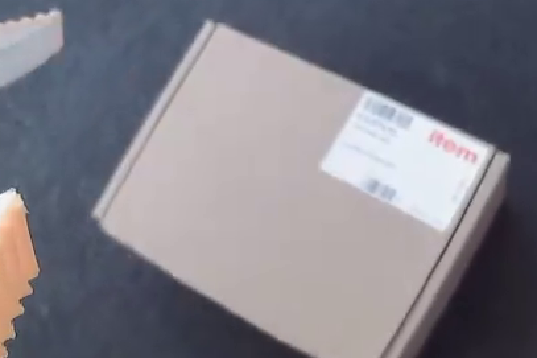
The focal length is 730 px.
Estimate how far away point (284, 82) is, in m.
0.362
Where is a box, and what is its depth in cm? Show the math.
Location: (298, 205)
Edge pixels: (238, 315), (364, 89)
Apparent size = √((364 − 238)² + (315 − 89)²) = 259 px
Physical size ≈ 12.3 cm
Distance from the camera = focal length × physical size ÷ apparent size = 730 × 12.3 ÷ 259 = 34.7 cm
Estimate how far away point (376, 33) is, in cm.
46.3
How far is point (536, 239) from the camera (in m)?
0.387
